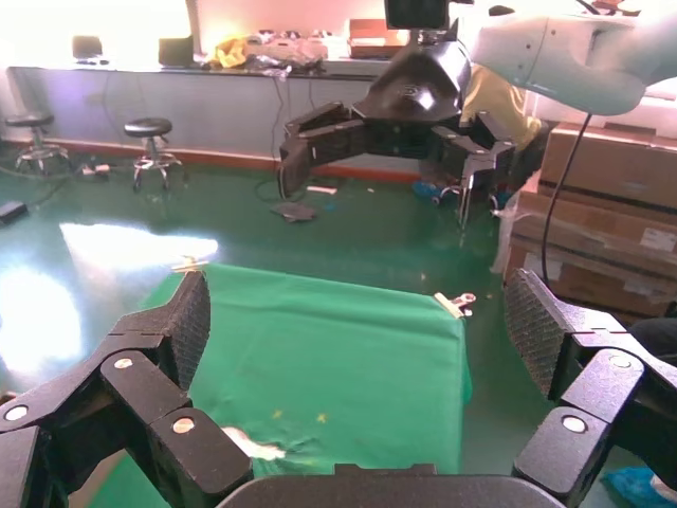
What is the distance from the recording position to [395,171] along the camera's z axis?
3214mm

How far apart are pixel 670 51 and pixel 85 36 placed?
3763mm

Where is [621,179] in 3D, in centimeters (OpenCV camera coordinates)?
(101.8, -26.9, 166.8)

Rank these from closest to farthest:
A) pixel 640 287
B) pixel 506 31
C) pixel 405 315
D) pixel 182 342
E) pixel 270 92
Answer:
pixel 182 342
pixel 506 31
pixel 405 315
pixel 640 287
pixel 270 92

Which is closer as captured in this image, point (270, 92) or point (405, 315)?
point (405, 315)

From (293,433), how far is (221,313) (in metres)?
0.281

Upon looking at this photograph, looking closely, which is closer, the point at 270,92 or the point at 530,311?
the point at 530,311

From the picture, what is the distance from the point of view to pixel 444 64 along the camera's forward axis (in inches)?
17.41

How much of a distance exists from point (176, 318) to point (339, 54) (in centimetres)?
312.8

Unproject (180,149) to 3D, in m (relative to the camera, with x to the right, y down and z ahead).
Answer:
(-1.191, -0.784, 3.445)

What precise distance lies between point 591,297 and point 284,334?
5.172 feet

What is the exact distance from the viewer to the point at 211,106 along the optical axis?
3.222 meters

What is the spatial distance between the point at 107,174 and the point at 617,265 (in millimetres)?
3145

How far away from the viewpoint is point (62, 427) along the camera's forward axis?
9.2 cm

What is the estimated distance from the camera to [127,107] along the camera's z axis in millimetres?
3380

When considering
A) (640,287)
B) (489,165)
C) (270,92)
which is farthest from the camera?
(270,92)

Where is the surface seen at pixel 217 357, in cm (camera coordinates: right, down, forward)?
(-19.0, 16.2, 71.6)

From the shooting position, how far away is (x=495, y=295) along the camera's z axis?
6.762 ft

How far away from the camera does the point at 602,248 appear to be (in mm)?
1766

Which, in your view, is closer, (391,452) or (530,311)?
(530,311)

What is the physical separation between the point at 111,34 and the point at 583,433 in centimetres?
397.2

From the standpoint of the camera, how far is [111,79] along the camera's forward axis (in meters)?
3.292

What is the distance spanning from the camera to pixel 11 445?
81 mm
